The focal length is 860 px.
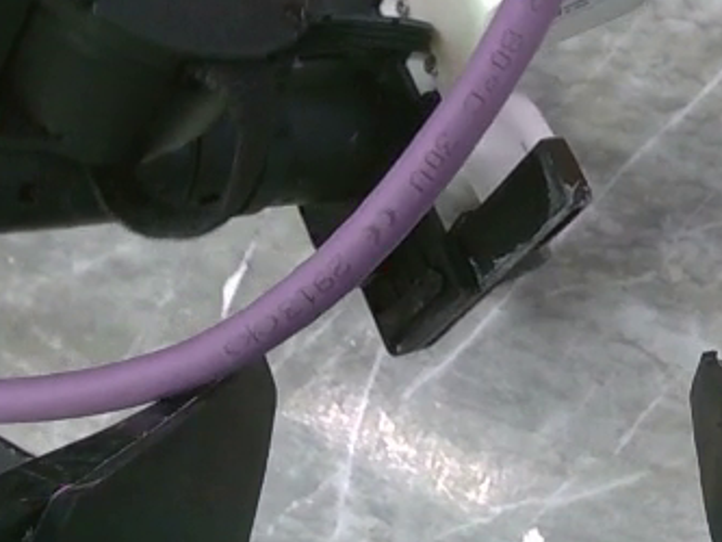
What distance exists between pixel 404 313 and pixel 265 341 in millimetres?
163

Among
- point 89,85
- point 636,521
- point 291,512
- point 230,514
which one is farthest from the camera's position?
point 291,512

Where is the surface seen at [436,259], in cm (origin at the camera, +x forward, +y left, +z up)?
(26.7, -2.4, 0.4)

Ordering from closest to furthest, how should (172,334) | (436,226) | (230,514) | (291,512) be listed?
1. (230,514)
2. (436,226)
3. (291,512)
4. (172,334)

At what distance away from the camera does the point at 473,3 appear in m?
0.193

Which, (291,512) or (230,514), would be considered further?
(291,512)

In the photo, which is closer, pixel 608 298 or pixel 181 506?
pixel 181 506

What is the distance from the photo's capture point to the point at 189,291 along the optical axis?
421 mm

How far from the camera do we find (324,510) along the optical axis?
0.383 metres

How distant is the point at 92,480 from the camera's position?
0.095m

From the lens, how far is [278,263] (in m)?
0.404

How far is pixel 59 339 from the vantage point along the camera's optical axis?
17.63 inches

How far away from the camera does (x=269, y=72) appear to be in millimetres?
159

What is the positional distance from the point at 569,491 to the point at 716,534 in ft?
0.743

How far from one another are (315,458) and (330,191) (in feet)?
0.554

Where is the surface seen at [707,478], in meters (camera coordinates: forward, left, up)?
(0.129, -0.055, -0.033)

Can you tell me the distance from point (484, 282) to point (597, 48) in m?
0.152

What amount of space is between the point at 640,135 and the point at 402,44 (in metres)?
0.157

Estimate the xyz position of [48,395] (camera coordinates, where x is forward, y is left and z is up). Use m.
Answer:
(0.125, 0.042, -0.017)

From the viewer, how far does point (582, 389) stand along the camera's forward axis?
343mm

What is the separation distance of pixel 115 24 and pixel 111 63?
13mm

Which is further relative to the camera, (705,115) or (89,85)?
(705,115)

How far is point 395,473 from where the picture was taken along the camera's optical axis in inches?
14.62
